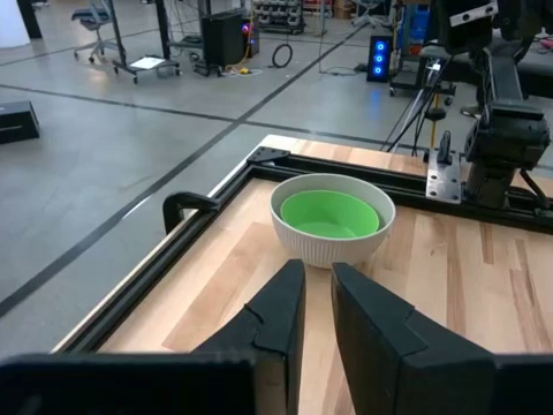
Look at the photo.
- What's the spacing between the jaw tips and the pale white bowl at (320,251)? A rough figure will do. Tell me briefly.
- My estimate: 30 cm.
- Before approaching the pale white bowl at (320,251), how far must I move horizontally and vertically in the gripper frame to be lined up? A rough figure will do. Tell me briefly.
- Move 3 cm right and 12 cm down.
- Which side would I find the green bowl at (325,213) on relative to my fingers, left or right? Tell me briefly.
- right
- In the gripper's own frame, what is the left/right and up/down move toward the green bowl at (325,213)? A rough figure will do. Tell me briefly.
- Move the gripper 4 cm right and 12 cm down.
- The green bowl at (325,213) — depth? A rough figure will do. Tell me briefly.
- It's roughly 51 cm from the lens.
